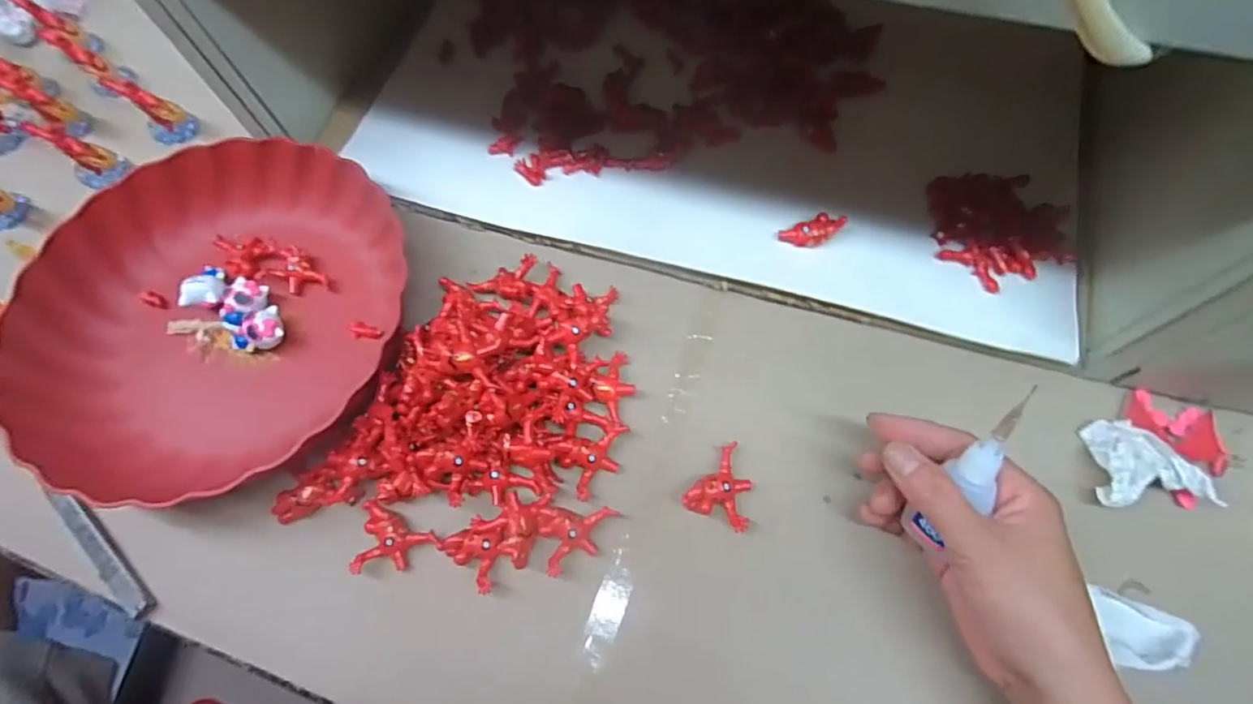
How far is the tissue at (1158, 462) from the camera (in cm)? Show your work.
Opposite edges: (1079, 429), (1226, 506)
Real size ≈ 9.6 cm
Apparent size = sqrt((1226 - 1079)^2 + (506 - 429)^2) = 166 px
Focal length ≈ 590 px
Distance = focal length * real size / apparent size = 590 * 9.6 / 166 = 34.1 cm
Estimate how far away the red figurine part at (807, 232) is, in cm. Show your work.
Opposite edges: (784, 243), (845, 216)
Real size ≈ 4.4 cm
Apparent size = sqrt((845 - 784)^2 + (243 - 216)^2) = 67 px
Distance = focal length * real size / apparent size = 590 * 4.4 / 67 = 38.7 cm
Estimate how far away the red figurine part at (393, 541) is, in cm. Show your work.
Opposite edges: (349, 570), (438, 538)
Real size ≈ 5.4 cm
Apparent size = sqrt((438 - 349)^2 + (570 - 538)^2) = 95 px
Distance = focal length * real size / apparent size = 590 * 5.4 / 95 = 33.5 cm
